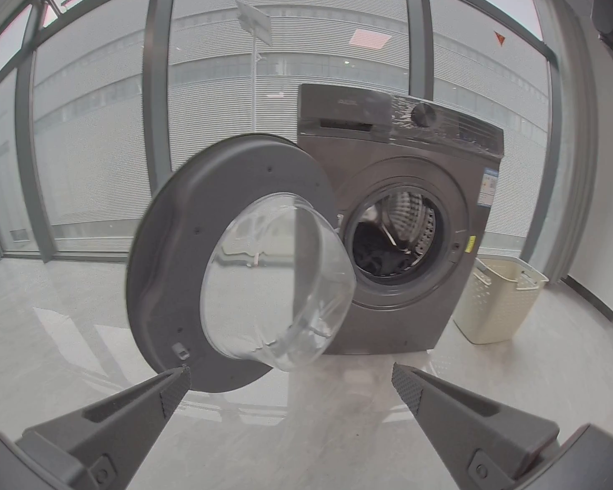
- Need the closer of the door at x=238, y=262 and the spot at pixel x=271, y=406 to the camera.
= door at x=238, y=262
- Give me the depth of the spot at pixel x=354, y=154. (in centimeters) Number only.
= 47.4
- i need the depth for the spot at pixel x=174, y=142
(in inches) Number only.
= 42.1
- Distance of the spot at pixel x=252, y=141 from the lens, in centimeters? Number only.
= 25.0
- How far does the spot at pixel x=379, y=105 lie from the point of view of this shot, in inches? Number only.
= 16.8
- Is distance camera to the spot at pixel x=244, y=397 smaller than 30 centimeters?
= no
